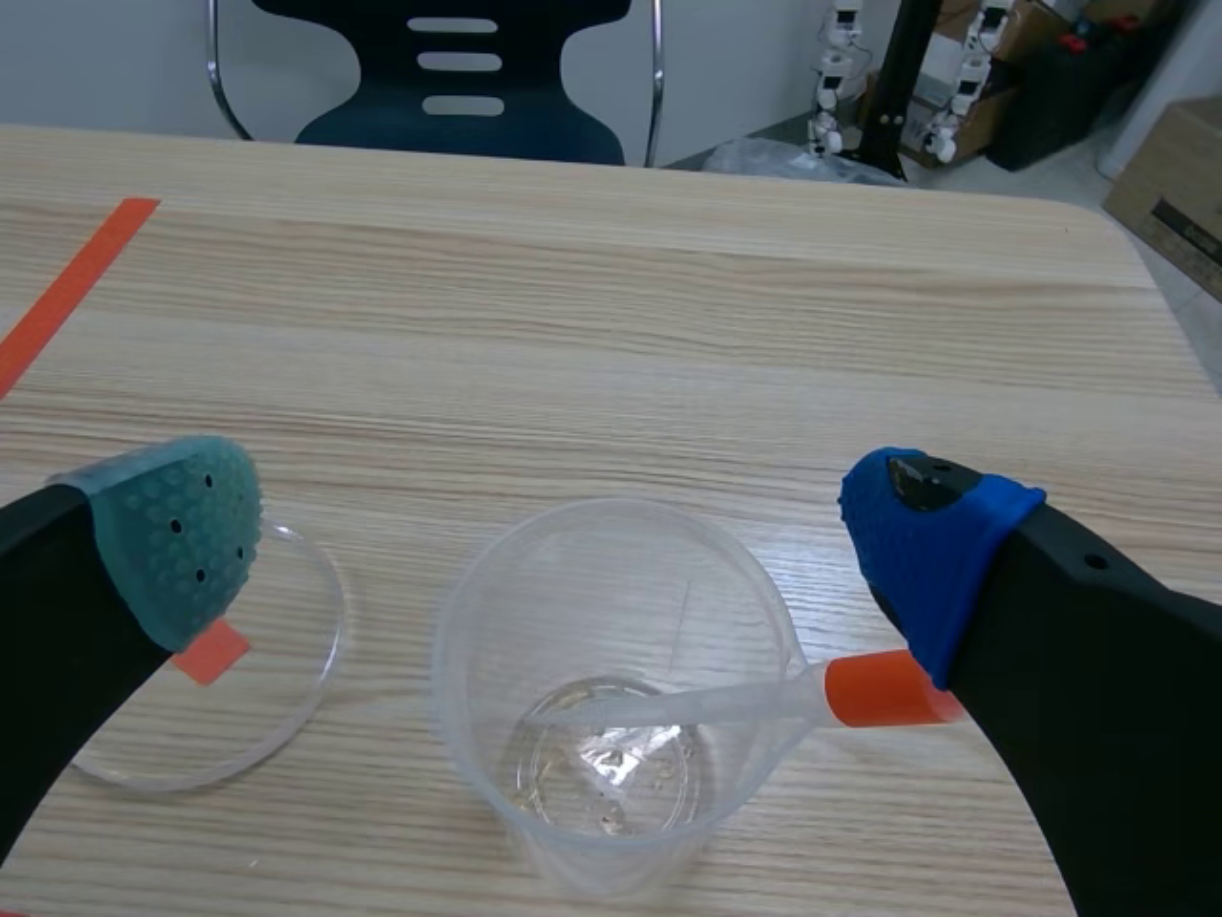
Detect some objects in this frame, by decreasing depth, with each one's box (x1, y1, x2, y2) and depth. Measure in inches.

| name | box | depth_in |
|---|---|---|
| cardboard box | [859, 73, 1018, 168] | 64.0 |
| cardboard box | [1104, 96, 1222, 300] | 58.5 |
| clear plastic bag | [703, 138, 905, 187] | 57.9 |
| dark blue chair | [208, 0, 664, 166] | 38.0 |
| orange tape strip | [0, 199, 158, 399] | 12.9 |
| orange tape strip | [172, 619, 250, 686] | 9.6 |
| clear petri dish | [74, 518, 346, 793] | 9.0 |

